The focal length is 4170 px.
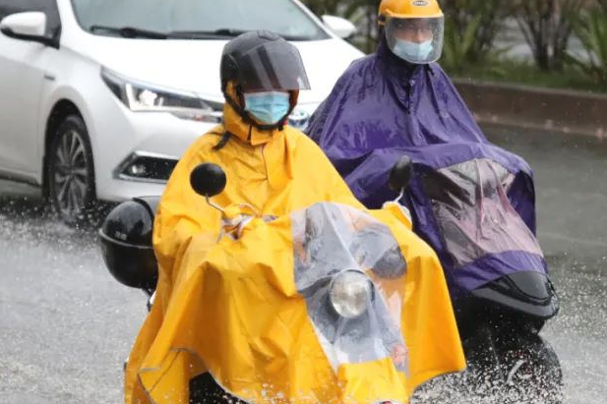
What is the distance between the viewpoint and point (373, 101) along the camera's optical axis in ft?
46.2

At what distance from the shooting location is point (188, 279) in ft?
36.9

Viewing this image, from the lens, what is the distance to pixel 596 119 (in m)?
31.8

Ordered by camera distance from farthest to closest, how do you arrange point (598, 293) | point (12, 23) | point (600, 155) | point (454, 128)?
point (600, 155) > point (12, 23) > point (598, 293) > point (454, 128)

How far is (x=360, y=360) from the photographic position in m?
10.7

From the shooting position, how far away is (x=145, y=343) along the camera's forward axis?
39.1 ft

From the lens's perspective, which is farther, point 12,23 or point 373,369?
point 12,23

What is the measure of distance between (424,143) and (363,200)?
689 mm

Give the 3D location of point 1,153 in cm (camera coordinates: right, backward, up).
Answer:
(-173, -2389, 28)

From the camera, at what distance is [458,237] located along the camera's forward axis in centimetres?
1327

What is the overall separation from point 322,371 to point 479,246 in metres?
2.51

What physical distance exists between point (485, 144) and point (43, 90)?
30.6 feet

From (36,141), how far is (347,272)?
40.7 ft

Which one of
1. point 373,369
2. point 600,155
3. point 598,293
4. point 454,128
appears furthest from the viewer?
point 600,155

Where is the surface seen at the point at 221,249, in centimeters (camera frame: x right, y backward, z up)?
(-22, -1126, -13)

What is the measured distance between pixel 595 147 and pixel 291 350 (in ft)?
62.6

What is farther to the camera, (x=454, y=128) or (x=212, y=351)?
(x=454, y=128)

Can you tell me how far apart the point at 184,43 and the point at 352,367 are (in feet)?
40.2

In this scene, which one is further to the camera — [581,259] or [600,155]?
[600,155]

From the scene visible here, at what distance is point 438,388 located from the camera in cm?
1372

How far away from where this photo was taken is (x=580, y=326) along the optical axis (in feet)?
57.9

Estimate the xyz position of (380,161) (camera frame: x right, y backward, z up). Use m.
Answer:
(0.25, -13.53, 0.13)

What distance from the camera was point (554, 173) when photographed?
2707 centimetres
